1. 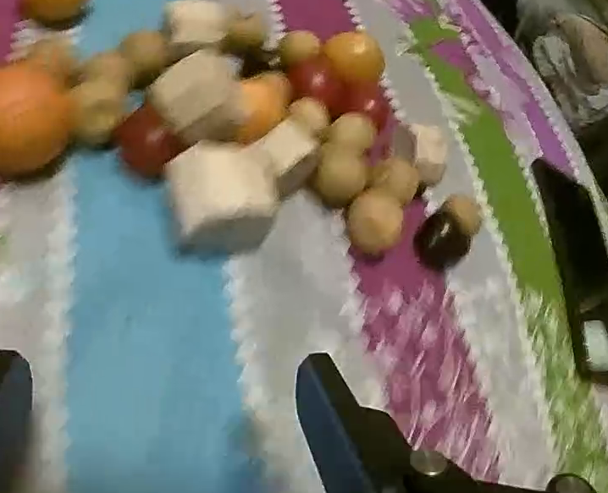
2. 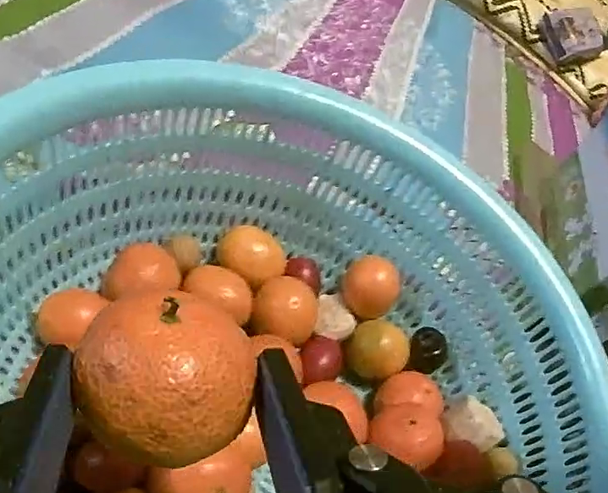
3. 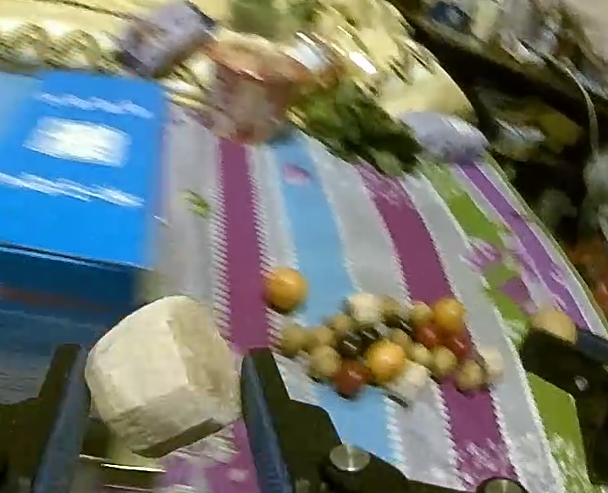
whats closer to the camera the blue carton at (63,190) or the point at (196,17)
blue carton at (63,190)

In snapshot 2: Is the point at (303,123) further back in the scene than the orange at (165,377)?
Yes

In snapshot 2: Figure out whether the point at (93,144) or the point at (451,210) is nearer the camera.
point at (93,144)

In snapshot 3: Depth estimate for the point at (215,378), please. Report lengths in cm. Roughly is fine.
12

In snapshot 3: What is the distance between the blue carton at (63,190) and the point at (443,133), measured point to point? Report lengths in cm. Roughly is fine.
71

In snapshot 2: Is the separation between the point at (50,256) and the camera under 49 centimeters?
Yes

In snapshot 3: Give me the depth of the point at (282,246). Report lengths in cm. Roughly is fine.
53

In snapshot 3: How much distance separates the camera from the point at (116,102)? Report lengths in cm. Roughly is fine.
27

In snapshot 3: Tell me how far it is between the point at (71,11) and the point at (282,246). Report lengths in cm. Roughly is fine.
52

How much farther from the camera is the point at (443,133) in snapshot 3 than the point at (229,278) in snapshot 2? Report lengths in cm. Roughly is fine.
53

